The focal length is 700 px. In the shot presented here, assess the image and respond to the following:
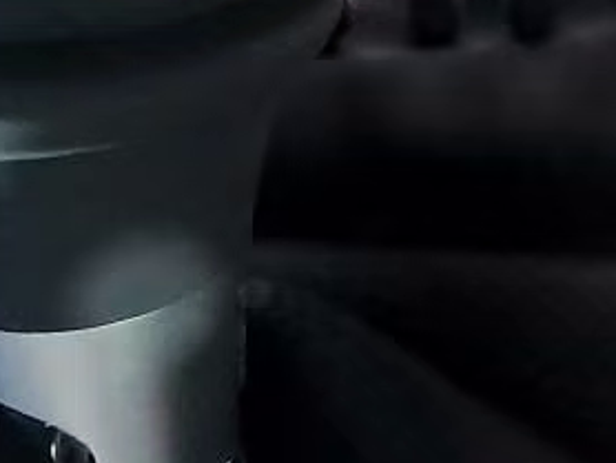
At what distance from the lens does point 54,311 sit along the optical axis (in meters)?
0.07

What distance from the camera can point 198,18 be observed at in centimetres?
5.9

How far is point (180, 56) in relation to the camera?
0.189 feet

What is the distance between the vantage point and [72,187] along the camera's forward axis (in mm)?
62

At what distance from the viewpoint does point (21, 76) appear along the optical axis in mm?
56

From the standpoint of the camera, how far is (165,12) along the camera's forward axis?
0.187ft

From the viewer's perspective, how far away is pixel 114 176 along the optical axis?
0.204ft

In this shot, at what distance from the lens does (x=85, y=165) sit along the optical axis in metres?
0.06

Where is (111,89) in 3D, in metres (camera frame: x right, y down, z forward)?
(-0.014, -0.011, 0.056)

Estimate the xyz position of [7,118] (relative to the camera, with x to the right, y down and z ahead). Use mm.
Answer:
(-21, -8, 56)

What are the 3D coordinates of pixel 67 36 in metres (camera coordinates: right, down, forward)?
(-0.018, -0.015, 0.056)

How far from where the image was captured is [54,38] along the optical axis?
0.06m
